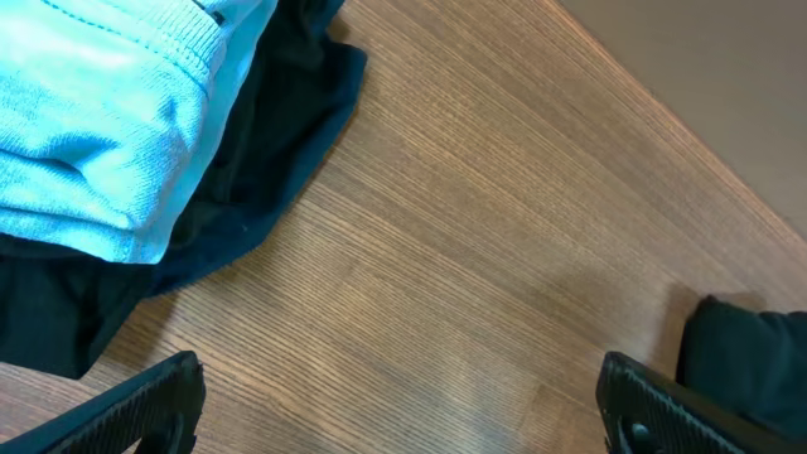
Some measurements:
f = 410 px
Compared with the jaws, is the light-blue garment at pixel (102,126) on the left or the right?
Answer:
left
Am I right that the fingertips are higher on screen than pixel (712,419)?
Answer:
yes
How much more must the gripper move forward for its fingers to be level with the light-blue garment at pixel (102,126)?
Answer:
38 mm
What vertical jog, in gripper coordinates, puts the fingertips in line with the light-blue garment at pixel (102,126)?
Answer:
up by 49 mm
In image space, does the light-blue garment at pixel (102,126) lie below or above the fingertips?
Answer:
above
